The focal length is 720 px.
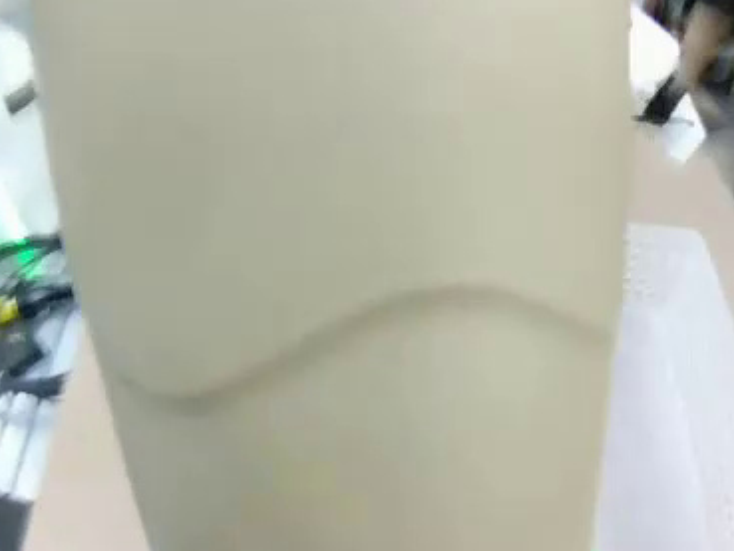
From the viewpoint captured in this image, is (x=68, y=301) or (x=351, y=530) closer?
(x=351, y=530)

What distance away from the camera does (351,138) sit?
6.3 centimetres

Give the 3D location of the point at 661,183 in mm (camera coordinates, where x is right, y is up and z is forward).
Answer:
(291, 94, 673)

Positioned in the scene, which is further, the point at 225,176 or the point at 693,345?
the point at 693,345

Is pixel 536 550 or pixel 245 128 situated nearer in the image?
pixel 245 128

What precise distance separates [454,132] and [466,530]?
4.4 centimetres

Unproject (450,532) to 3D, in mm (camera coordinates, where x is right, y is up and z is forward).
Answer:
(9, -29, 77)

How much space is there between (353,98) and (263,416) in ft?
0.108

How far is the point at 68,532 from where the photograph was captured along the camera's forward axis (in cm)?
39.8

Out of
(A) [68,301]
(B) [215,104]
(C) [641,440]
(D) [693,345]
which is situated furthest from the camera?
(A) [68,301]

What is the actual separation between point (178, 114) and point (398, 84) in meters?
0.020

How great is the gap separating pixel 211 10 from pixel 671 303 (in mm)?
546

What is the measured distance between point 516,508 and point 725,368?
413 mm

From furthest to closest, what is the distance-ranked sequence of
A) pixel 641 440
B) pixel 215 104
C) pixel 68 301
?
pixel 68 301
pixel 641 440
pixel 215 104

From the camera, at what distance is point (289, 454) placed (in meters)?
0.073

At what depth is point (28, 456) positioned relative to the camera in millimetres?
593

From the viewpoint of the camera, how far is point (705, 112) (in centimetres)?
249.9

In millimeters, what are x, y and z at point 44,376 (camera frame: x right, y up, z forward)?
(-310, -93, 640)

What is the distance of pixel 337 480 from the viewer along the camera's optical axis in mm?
73

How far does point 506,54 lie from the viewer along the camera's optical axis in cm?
6.5

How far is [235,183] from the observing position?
0.065 metres

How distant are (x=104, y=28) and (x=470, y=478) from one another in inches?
2.35

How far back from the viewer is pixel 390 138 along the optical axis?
0.063 meters
